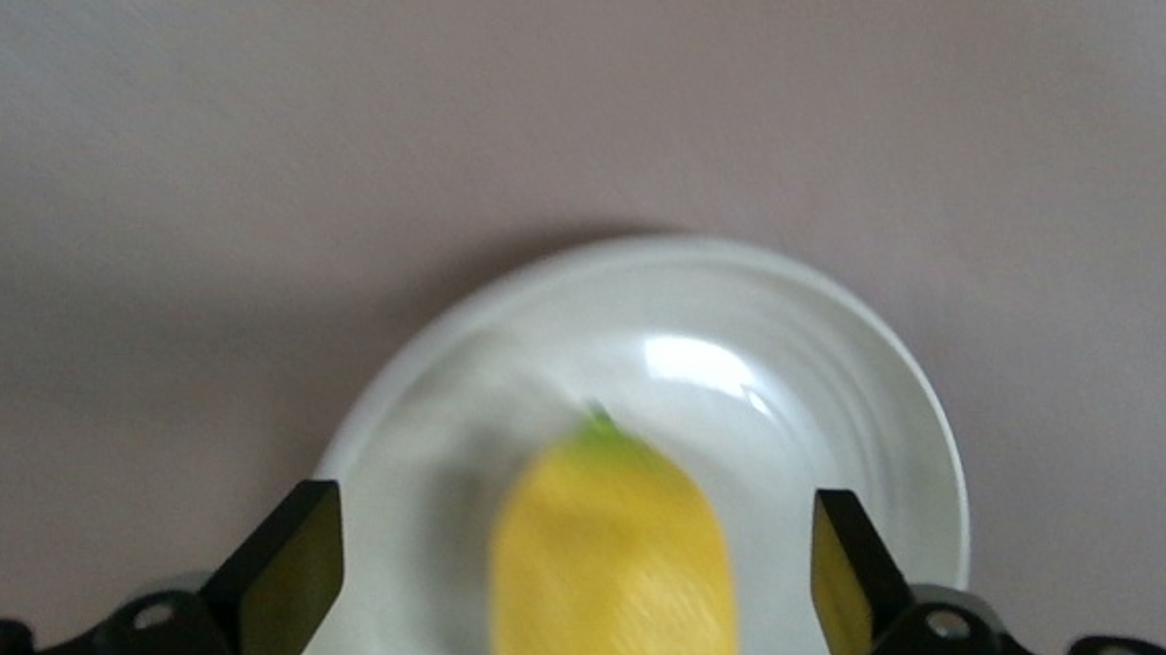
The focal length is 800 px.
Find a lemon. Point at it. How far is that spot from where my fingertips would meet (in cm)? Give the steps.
Where the fingertips would meet: at (578, 526), depth ~ 16.4 cm
Lemon: at (612, 589), depth ~ 19.1 cm
Forward = object depth - fingertip depth = 19.1 - 16.4 = 2.7 cm
Right of the fingertips ~ 0.7 cm
Down from the fingertips ~ 2.5 cm
Distance = sqrt(forward**2 + right**2 + down**2) = sqrt(2.7**2 + 0.7**2 + 2.5**2) = 3.7 cm
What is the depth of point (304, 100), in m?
0.216
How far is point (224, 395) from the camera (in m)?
0.215
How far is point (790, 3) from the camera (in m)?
0.254
